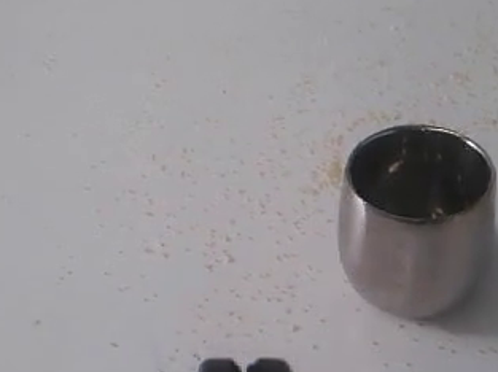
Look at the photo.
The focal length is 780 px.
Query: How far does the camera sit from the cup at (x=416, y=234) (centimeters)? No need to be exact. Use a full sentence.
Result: Along the camera's viewing axis, the cup at (x=416, y=234) is 34 centimeters out.
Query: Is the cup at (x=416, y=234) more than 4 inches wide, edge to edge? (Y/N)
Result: N
